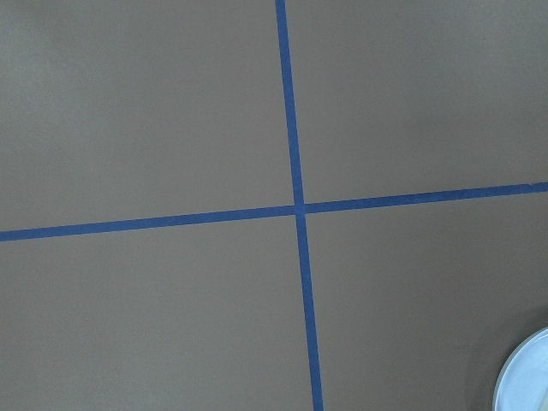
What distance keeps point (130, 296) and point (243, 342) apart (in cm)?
13.2

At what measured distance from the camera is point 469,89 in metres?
0.428

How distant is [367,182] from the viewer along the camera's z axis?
428 millimetres

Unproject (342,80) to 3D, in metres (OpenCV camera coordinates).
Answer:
(0.074, -0.137, 0.431)

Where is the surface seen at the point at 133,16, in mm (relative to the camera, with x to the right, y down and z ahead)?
(-155, -210, 438)

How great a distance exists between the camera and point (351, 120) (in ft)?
1.412

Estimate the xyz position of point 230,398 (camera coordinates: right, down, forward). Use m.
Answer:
(-0.046, 0.205, 0.425)

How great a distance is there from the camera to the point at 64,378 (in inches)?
16.89

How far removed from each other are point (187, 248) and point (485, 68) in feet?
1.237

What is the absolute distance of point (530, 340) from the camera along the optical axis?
39.4cm

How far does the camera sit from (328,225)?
1.405ft

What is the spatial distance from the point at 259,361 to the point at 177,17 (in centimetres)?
38.5

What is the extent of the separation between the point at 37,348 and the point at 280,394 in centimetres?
26.9

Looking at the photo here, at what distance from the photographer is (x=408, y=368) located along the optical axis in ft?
1.381

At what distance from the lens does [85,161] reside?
436mm

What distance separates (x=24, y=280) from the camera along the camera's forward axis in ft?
1.423

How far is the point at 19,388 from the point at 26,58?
363mm

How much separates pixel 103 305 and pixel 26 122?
219mm
